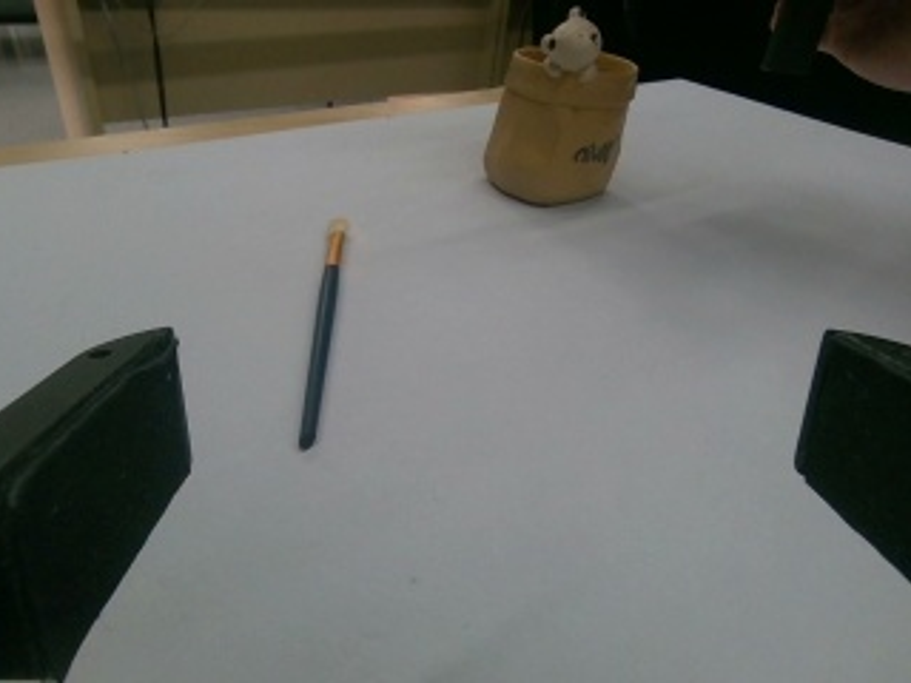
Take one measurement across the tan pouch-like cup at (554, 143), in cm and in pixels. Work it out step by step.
Physical size: about 7.1 cm
Endpoints: (540, 202), (571, 74)
Apparent size = sqrt((571 - 540)^2 + (202 - 74)^2) = 132 px
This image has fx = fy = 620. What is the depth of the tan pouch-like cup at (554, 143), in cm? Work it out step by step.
Depth = focal length * physical size / apparent size = 620 * 7.1 / 132 = 33.3 cm
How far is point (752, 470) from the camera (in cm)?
21.3
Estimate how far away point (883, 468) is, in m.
0.080
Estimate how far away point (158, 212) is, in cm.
32.7
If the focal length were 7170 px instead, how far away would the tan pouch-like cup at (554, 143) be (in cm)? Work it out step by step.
Depth = focal length * physical size / apparent size = 7170 * 7.1 / 132 = 385.7 cm
